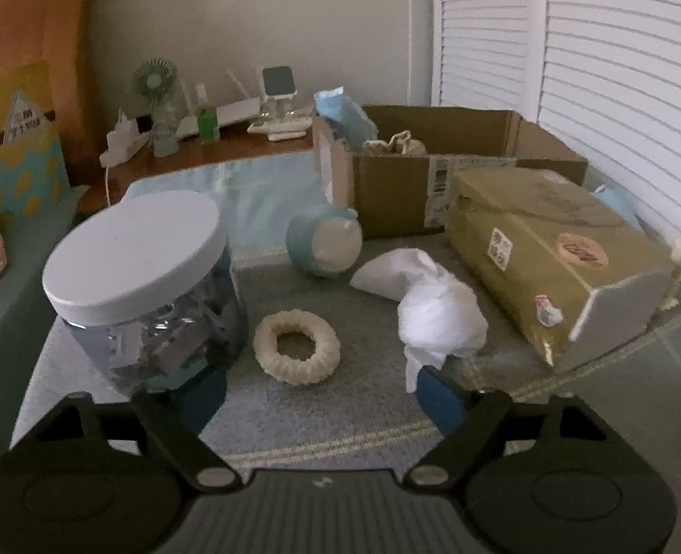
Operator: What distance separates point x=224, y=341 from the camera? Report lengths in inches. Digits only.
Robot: 7
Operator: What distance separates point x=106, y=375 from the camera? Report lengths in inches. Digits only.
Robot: 6
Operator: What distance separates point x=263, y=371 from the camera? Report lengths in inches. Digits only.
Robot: 7
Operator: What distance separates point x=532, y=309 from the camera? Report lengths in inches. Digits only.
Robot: 7
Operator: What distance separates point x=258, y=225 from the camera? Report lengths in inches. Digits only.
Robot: 11
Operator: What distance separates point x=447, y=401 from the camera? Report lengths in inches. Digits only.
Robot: 4
